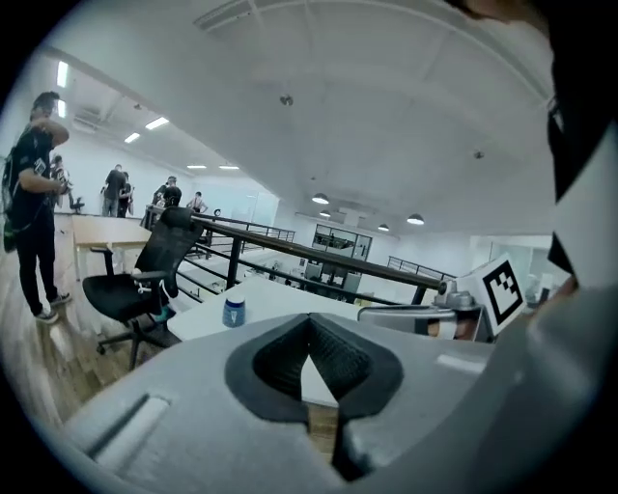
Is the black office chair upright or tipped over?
Upright
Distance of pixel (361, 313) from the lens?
15.6 centimeters
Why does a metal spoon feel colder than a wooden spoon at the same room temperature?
Metal conducts heat away from the hand more quickly than wood does.
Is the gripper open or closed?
Partly open, with tips together
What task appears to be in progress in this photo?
The gripper appears to be positioned at a white table, possibly in preparation for handling an object on it.
